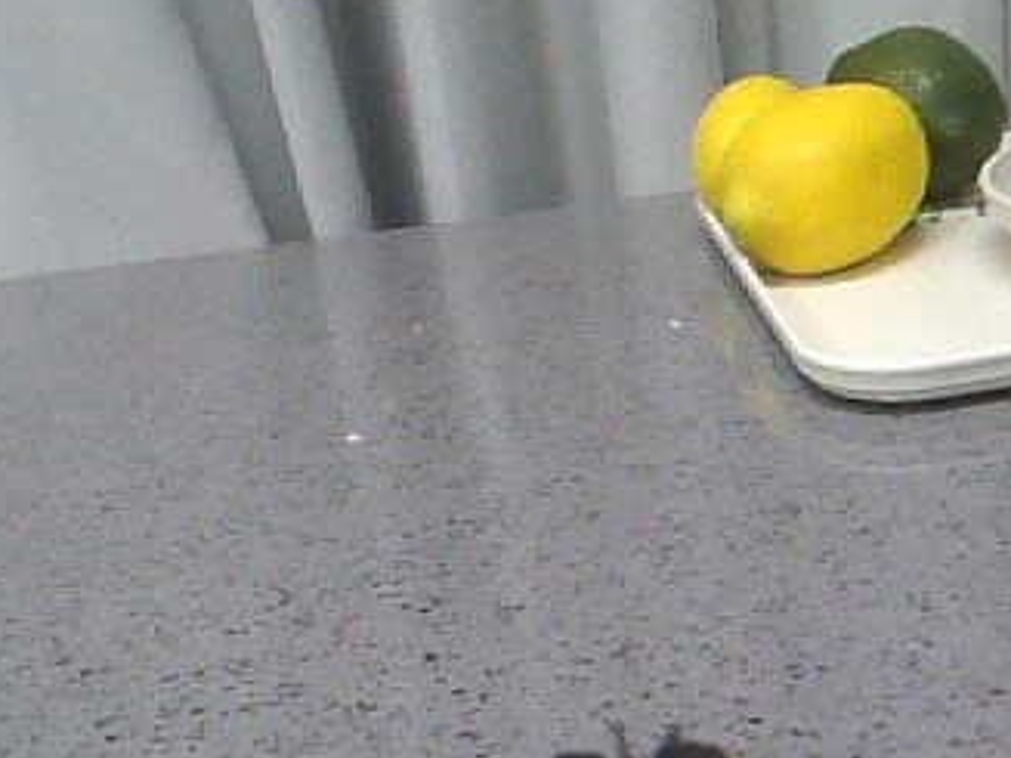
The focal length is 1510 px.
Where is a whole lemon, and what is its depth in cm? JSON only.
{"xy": [827, 162], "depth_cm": 50.8}
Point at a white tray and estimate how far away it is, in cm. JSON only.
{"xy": [956, 314], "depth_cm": 48.4}
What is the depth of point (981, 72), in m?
0.586
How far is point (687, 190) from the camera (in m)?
0.705
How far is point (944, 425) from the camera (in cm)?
40.3
